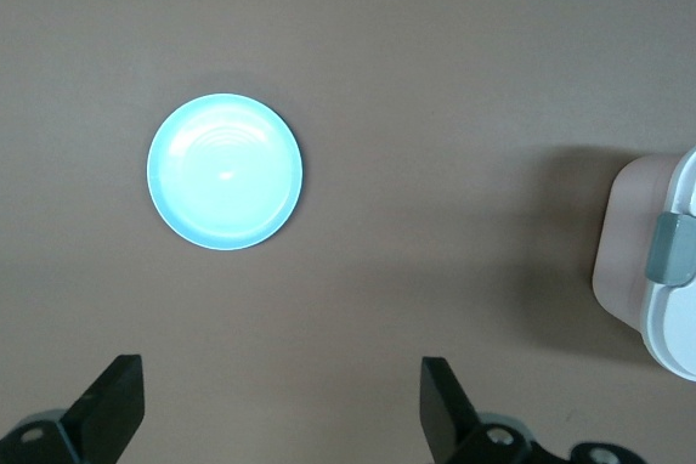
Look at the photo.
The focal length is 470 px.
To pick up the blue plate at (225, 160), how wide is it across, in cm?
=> 18.5
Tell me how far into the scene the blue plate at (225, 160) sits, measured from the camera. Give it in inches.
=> 22.4
